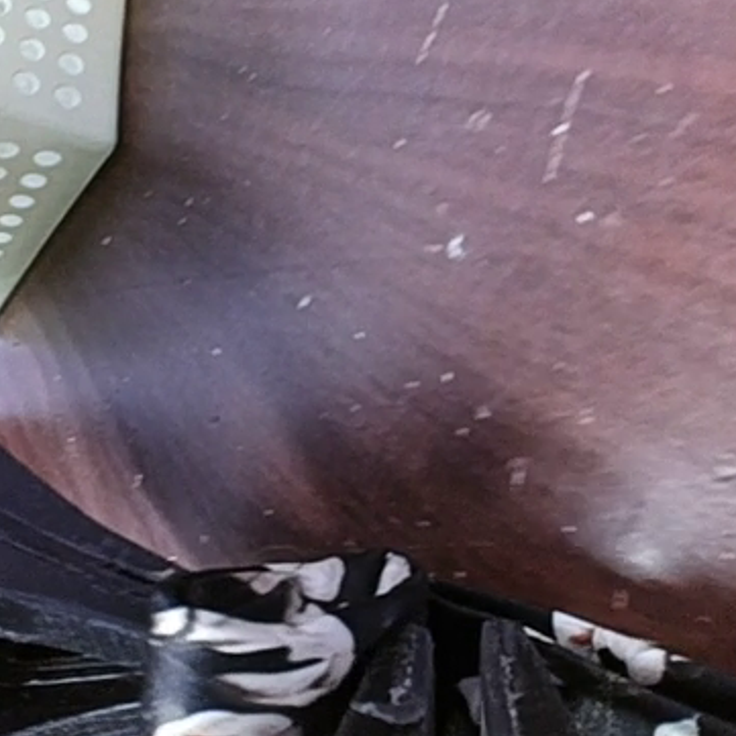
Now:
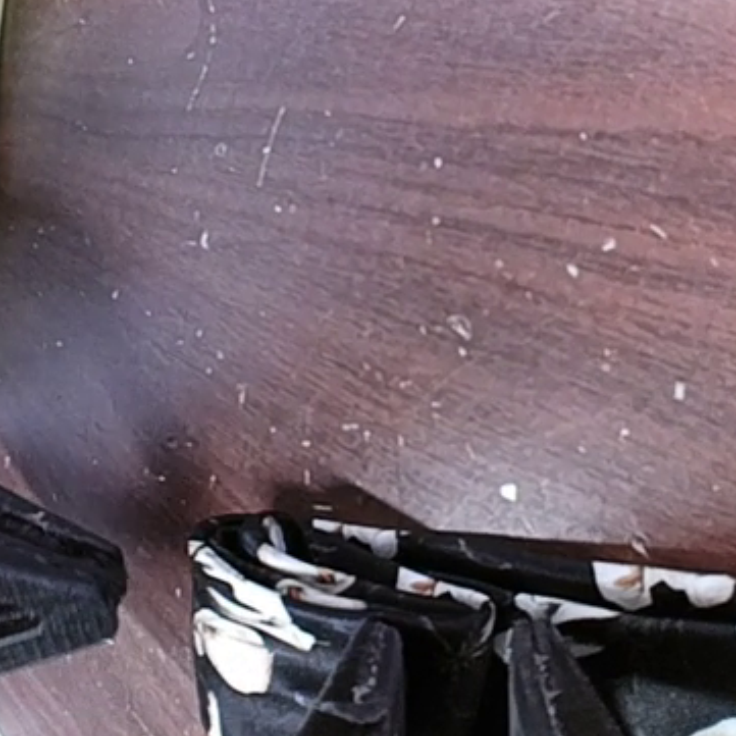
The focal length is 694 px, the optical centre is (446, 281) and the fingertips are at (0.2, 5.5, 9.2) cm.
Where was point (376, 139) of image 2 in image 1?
out of view
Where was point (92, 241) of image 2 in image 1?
[268, 225]
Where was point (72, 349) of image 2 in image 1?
[236, 361]
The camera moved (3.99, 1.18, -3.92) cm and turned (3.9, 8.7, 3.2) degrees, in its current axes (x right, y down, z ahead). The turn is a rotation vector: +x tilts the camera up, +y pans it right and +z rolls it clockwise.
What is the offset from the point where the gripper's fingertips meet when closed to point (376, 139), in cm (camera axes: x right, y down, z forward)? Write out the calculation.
In image 1: out of view, so can't triangulate
Depth ≈ 13.1 cm
Right of the camera = (x − centre x) × depth ÷ focal length = (376 − 446) × 13.1 ÷ 694 = -1.3 cm
Down from the camera = (y − centre y) × depth ÷ focal length = (139 − 281) × 13.1 ÷ 694 = -2.7 cm
From the fingertips = (right, down, depth) − fingertips = (-1.3, -2.7, 13.1) − (0.2, 5.5, 9.2) = (-1.5, -8.2, 3.9) cm
Between the fingers? no
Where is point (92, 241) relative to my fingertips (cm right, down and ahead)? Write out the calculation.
In image 1: (268, 225)
Lens distortion: too large to triangulate
Depth ≈ 18.3 cm
Right of the camera ≈ -10.2 cm
Down from the camera ≈ -1.2 cm
From the fingertips = (right, down, depth) − fingertips = (-10.2, -1.2, 18.3) − (0.2, 5.5, 9.2) = (-10.4, -6.7, 9.1) cm
Between the fingers? no
